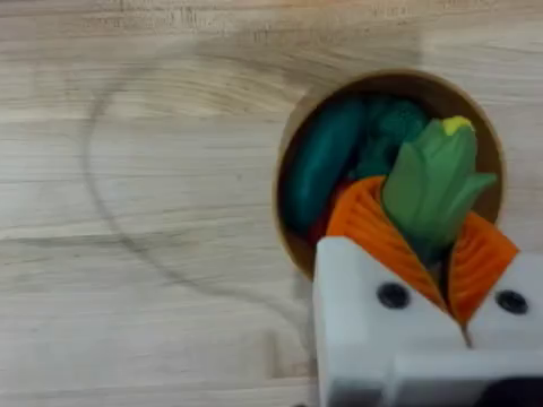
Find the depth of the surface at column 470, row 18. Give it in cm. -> It's about 32.7 cm away.
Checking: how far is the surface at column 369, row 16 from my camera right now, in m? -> Close to 0.332 m.
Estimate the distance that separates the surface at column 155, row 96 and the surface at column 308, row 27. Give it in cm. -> Estimated: 13.6 cm.
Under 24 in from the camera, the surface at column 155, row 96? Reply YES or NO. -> YES
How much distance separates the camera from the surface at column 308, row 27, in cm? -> Estimated at 33.5 cm.
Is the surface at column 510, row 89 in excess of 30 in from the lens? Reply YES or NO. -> NO
